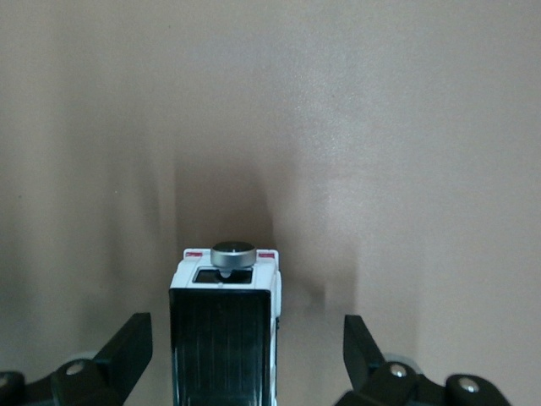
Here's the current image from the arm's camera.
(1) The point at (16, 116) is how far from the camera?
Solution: Depth: 17.2 cm.
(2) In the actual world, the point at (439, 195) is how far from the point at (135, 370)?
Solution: approx 17.3 cm
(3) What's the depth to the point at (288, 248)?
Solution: Depth: 18.4 cm.
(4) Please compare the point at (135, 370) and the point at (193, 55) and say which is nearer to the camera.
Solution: Closer: the point at (135, 370)
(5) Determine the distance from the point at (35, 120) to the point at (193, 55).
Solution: My estimate is 9.1 cm.
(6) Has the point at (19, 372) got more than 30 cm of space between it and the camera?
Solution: no
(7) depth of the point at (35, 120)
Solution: Looks like 17.3 cm.
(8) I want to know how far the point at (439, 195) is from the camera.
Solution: Close to 18.1 cm.
